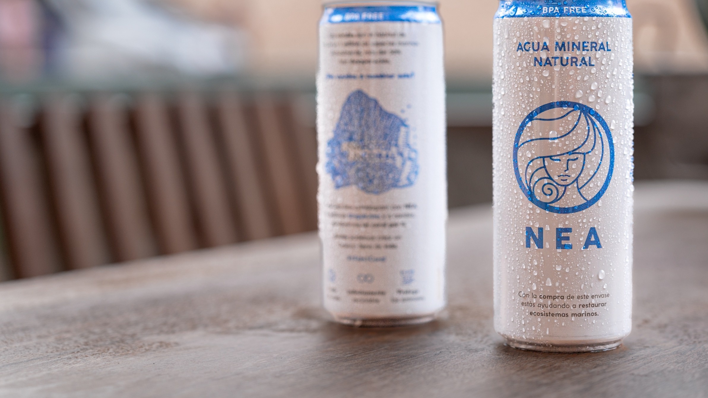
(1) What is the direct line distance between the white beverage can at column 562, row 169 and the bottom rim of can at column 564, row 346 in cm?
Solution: 7.4 centimetres.
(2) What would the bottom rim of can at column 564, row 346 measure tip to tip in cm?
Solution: 4.8 centimetres.
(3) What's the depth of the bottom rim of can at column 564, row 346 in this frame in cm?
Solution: 59.5 centimetres.
